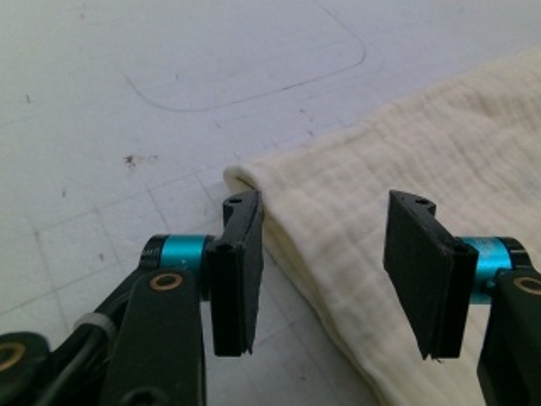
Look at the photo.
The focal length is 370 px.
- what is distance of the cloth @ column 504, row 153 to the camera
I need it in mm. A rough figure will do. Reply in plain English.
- 191 mm.
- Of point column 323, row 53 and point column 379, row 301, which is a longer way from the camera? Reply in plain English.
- Looks like point column 323, row 53.
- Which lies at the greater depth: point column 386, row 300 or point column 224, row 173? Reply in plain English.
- Point column 224, row 173 is deeper.
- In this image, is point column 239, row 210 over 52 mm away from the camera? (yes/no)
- Yes.
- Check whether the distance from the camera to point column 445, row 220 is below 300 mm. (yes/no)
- Yes.
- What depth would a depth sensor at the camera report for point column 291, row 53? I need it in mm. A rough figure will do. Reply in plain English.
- 216 mm.
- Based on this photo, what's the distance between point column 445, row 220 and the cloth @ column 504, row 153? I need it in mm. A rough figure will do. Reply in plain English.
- They're about 69 mm apart.
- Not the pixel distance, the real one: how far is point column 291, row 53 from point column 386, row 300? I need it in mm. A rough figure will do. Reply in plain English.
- ~153 mm
